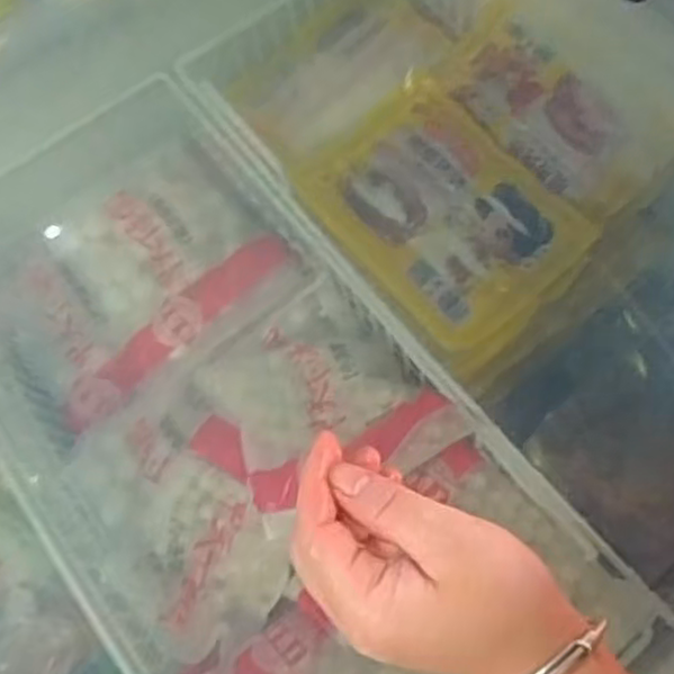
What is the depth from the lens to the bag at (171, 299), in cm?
72.6
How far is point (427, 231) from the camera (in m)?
0.64
